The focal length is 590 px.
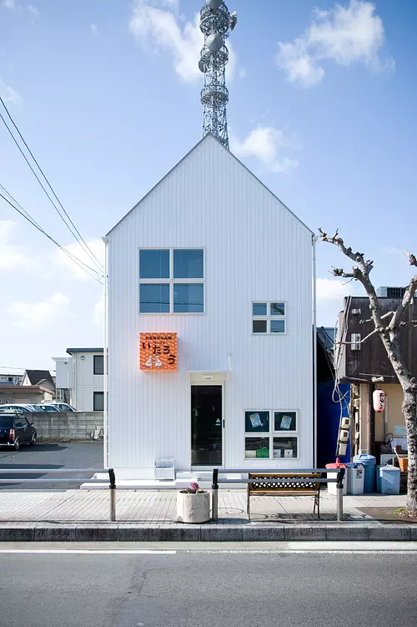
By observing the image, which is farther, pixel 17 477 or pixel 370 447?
pixel 17 477

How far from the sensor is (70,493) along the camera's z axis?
13336mm

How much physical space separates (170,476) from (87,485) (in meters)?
1.92

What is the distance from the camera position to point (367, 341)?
1430cm

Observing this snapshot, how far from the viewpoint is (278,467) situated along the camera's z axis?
14172 millimetres

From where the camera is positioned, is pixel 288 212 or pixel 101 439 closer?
pixel 288 212

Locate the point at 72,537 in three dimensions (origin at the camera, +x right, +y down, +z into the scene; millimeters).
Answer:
(-2204, 3635, 9562)

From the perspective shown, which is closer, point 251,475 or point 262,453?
point 251,475

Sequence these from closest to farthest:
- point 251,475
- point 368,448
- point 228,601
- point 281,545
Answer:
1. point 228,601
2. point 281,545
3. point 251,475
4. point 368,448

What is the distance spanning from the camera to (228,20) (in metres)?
43.9

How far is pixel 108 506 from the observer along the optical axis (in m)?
11.7

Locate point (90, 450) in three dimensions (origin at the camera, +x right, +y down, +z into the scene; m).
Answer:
(-4.55, 5.27, 22.67)

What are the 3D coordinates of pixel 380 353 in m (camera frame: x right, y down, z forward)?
(4.16, 0.97, 14.22)

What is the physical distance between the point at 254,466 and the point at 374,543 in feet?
16.3

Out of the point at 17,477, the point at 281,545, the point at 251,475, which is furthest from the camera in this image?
the point at 17,477

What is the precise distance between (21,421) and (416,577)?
18891 mm

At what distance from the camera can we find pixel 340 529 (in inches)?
379

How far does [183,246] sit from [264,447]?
5325 mm

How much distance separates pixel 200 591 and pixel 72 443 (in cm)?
1905

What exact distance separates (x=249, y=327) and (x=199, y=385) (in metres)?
1.89

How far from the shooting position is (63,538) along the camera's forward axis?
9.56 metres

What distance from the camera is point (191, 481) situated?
44.8 ft

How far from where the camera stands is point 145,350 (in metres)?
14.2
